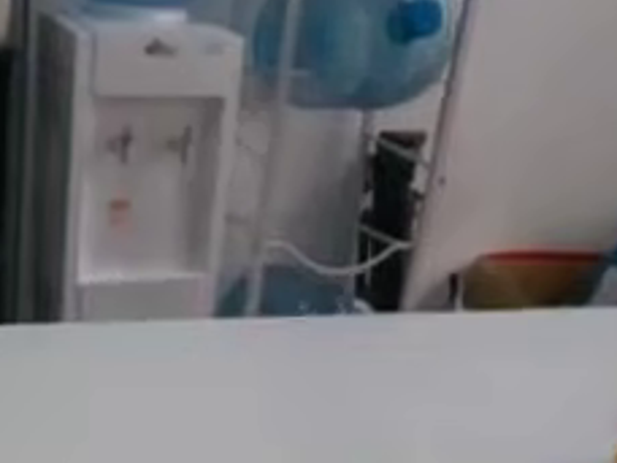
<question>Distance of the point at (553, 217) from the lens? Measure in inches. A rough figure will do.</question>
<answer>95 in.</answer>
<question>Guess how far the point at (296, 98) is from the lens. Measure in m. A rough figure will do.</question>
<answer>1.72 m.</answer>
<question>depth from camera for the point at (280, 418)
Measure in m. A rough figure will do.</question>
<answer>0.50 m.</answer>
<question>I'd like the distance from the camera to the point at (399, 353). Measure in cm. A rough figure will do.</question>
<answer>60 cm.</answer>
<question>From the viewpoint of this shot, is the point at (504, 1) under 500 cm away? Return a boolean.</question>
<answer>True</answer>
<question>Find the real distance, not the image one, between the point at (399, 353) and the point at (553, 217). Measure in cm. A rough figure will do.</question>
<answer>187 cm.</answer>
